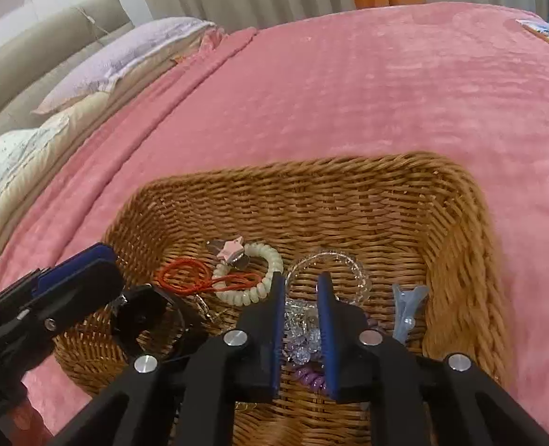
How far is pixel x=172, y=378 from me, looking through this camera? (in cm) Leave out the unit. 6.9
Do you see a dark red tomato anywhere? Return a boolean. false
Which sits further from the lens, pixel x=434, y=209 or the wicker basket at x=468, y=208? pixel x=434, y=209
